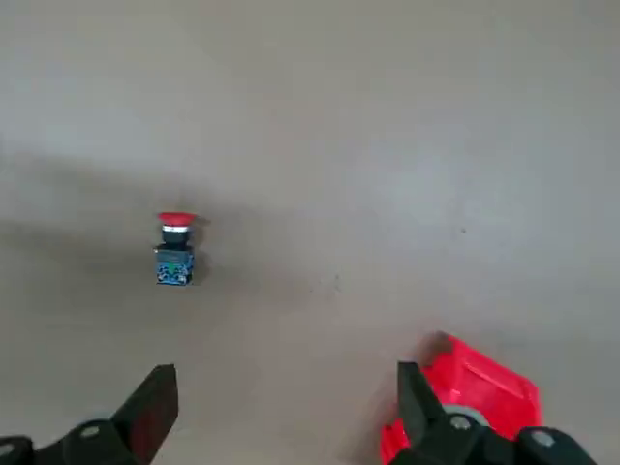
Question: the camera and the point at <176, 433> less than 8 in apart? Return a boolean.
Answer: False

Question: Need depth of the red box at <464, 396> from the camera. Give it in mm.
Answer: 409 mm

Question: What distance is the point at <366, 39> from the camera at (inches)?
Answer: 16.2 in

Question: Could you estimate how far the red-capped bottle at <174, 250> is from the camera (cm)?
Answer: 40.6 cm

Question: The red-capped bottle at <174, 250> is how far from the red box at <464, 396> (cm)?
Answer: 35.5 cm

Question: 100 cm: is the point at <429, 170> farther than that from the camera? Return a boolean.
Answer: False

